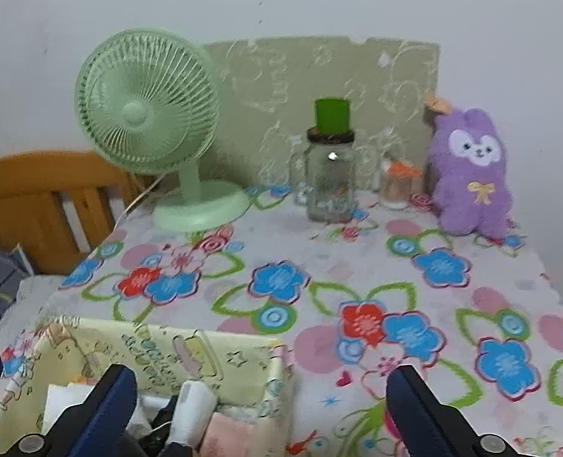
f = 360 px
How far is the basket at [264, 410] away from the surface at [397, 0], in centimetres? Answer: ~61.2 centimetres
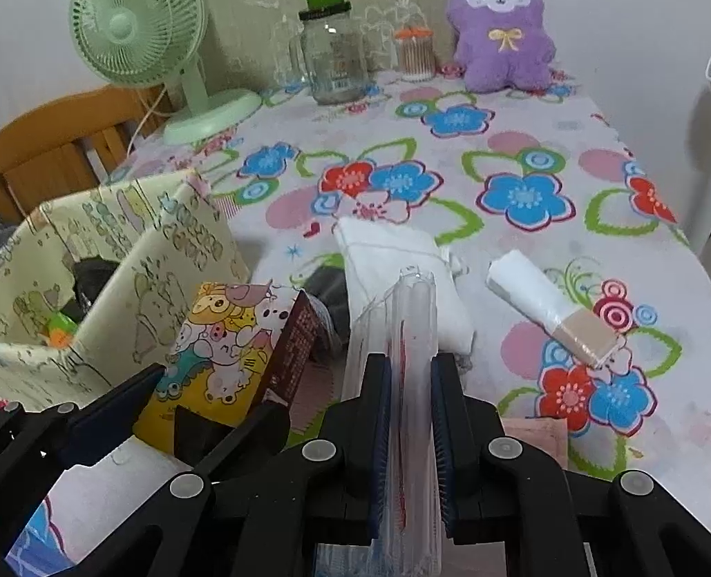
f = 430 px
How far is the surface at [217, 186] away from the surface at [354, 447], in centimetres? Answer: ~42.7 centimetres
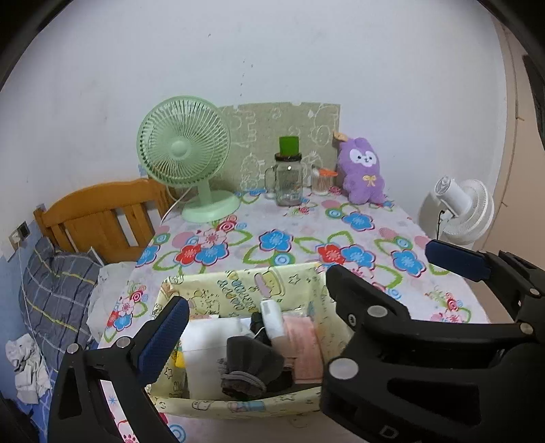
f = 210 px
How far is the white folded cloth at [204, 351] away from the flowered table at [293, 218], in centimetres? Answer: ~40.0 centimetres
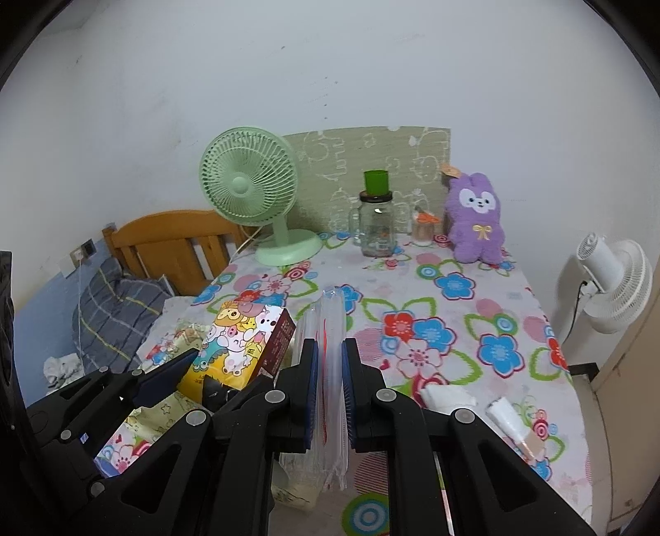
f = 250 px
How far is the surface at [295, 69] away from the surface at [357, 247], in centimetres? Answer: ~49.3 centimetres
